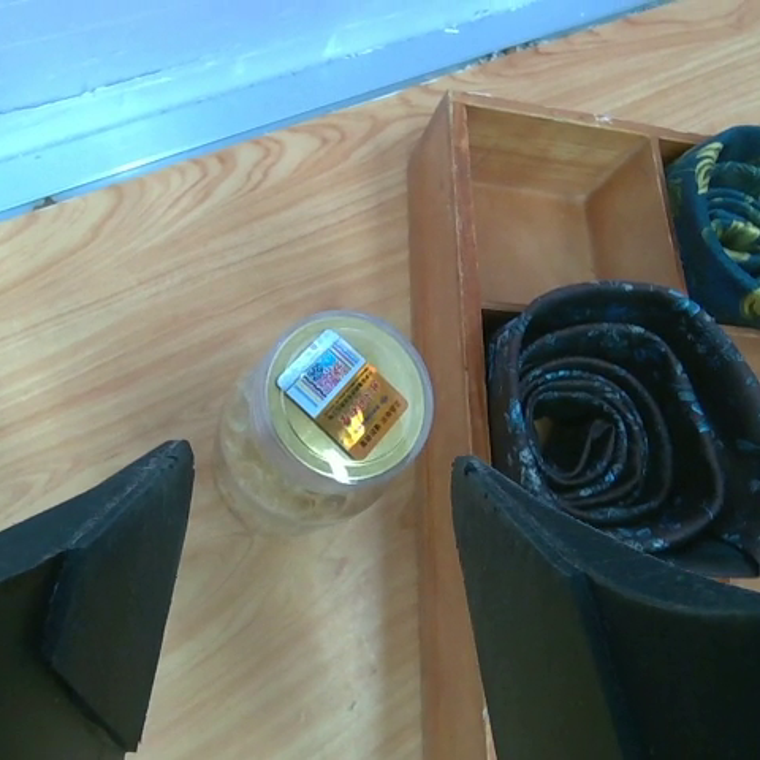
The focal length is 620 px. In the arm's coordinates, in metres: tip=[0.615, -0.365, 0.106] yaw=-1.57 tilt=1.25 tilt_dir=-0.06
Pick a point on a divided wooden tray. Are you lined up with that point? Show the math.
Divided wooden tray: at (532, 198)
Going straight down, the gripper lands at: (320, 462)
Offset right in the picture ~ 0.107 m
Offset up in the picture ~ 0.147 m
Picture right, in the arm's axes = (cos(yaw), sin(yaw)) = (cos(-1.57), sin(-1.57)) = (0.001, -1.000)
Picture up, in the arm's axes = (-sin(yaw), cos(yaw)) = (1.000, 0.001)
Move = offset right * picture right + offset up * picture up = 0.107 * (0.001, -1.000) + 0.147 * (1.000, 0.001) = (0.147, -0.107) m
Goal = tip + move = (0.615, -0.365) + (0.147, -0.107) = (0.762, -0.472) m
Length of the move = sqrt(0.147**2 + (-0.107)**2) = 0.182 m
Lined up (within 0.02 m)? 0.182 >= 0.02, so no
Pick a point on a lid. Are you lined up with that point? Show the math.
Lid: at (379, 344)
Going straight down, the gripper lands at: (320, 462)
Offset right in the picture ~ 0.009 m
Offset up in the picture ~ 0.023 m
Picture right, in the arm's axes = (cos(yaw), sin(yaw)) = (cos(-1.57), sin(-1.57)) = (0.001, -1.000)
Picture up, in the arm's axes = (-sin(yaw), cos(yaw)) = (1.000, 0.001)
Move = offset right * picture right + offset up * picture up = 0.009 * (0.001, -1.000) + 0.023 * (1.000, 0.001) = (0.023, -0.009) m
Goal = tip + move = (0.615, -0.365) + (0.023, -0.009) = (0.638, -0.374) m
Length of the move = sqrt(0.023**2 + (-0.009)**2) = 0.025 m
Lined up (within 0.02 m)? 0.025 >= 0.02, so no
